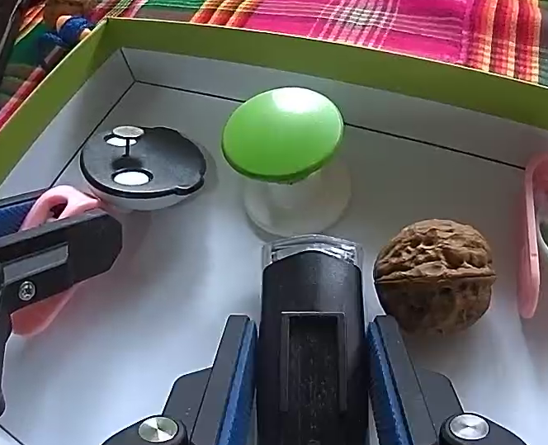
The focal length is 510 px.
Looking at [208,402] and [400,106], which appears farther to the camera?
[400,106]

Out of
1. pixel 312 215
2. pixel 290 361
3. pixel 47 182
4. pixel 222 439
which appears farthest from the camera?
pixel 47 182

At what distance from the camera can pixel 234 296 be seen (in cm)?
14.5

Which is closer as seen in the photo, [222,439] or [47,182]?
[222,439]

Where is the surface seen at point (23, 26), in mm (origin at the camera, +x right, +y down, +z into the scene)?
(-156, -119, 269)

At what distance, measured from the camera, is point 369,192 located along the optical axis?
15.5cm

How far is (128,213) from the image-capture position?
6.62 inches

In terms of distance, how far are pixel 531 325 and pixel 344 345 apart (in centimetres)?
5.6

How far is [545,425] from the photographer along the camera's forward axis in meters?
0.108

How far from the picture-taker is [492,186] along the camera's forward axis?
0.148 metres

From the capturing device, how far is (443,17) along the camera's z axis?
0.198 m

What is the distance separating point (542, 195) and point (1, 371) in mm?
139

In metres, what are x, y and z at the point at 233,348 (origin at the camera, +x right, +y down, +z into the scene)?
(-0.009, 0.027, 0.106)

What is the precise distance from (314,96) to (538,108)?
65 mm

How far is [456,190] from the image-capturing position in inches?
5.90

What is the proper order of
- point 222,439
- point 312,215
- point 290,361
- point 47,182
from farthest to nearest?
1. point 47,182
2. point 312,215
3. point 290,361
4. point 222,439

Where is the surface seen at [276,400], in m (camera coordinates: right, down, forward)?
(0.000, 0.038, 0.104)

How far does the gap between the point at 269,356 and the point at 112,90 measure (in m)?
0.137

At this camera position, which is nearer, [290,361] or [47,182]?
[290,361]

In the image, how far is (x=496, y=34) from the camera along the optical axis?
0.613 feet

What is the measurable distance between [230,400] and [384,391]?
2.9cm

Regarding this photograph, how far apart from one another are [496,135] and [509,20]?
8.1 centimetres

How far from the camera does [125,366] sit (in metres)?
0.138
